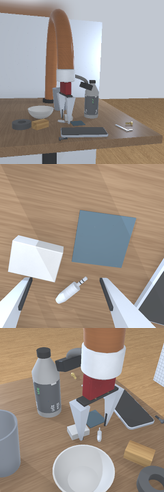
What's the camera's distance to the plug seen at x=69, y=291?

5.8 inches

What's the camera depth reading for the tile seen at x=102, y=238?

5.5 inches

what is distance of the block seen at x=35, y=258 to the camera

4.9 inches

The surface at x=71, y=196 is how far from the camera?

4.9 inches

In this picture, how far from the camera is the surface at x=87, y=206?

5.1 inches

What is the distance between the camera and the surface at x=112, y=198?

5.1 inches

